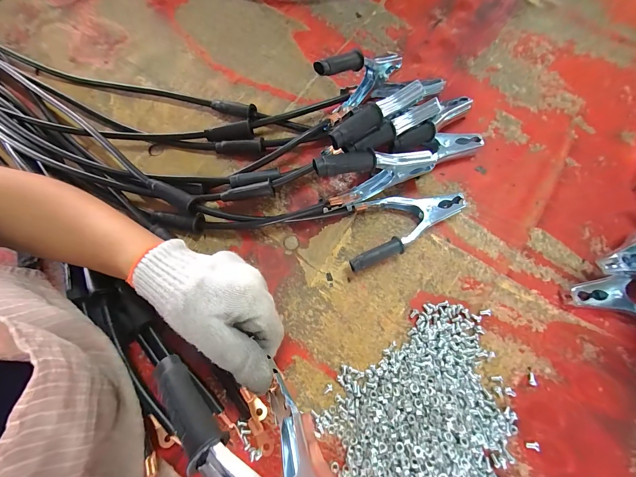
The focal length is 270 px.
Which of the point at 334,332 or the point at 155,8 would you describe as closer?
the point at 334,332

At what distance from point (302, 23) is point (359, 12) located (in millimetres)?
92

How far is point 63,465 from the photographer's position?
0.529ft

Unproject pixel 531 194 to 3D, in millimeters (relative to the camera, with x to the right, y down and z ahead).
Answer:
(266, -55, 341)

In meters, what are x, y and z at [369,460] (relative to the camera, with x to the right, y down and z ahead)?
(0.049, 0.211, 0.261)

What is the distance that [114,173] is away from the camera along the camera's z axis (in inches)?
13.34

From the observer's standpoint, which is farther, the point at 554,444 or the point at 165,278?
the point at 554,444

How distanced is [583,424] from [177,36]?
2.359ft

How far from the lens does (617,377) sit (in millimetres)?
283

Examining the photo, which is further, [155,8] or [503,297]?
[155,8]

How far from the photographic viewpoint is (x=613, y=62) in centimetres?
40.1

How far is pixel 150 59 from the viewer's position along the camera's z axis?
0.430m

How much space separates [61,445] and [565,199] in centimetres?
51.8

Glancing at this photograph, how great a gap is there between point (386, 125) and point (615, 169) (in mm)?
316

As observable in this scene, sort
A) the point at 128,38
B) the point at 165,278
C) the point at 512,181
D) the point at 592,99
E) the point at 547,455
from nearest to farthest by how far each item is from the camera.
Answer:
1. the point at 165,278
2. the point at 547,455
3. the point at 512,181
4. the point at 592,99
5. the point at 128,38

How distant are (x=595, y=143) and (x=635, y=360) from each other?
268mm

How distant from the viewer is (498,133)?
370 millimetres

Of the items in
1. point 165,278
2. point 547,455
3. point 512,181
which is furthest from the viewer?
point 512,181

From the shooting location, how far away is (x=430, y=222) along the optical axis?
1.035 feet

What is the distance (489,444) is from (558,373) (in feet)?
0.345

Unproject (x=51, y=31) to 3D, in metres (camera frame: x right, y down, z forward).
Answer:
(-0.428, -0.333, 0.440)

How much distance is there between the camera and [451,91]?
0.397 meters

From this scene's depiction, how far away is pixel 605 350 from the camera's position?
29.1cm
